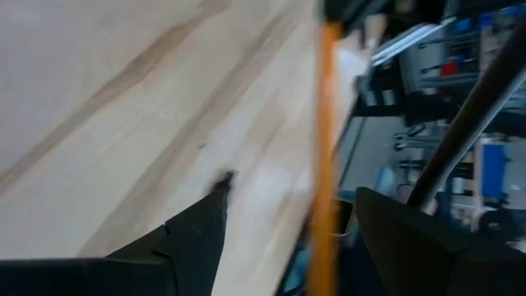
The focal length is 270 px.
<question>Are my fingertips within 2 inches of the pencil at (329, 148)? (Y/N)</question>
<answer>Y</answer>
